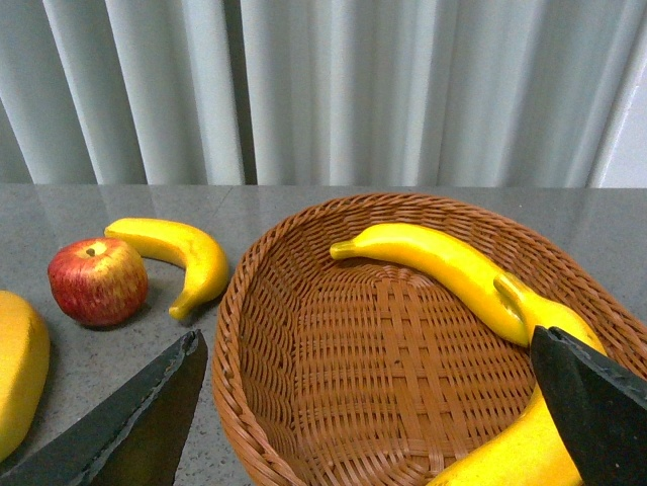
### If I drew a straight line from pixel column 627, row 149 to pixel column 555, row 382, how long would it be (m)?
Approx. 0.647 m.

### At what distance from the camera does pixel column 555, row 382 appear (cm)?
Approx. 9.1 cm.

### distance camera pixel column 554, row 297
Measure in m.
Approx. 0.298 m.

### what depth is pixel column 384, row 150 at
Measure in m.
Approx. 0.632 m.

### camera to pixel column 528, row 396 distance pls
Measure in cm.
Approx. 26.2 cm.

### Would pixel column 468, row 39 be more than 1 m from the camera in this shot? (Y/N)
N.

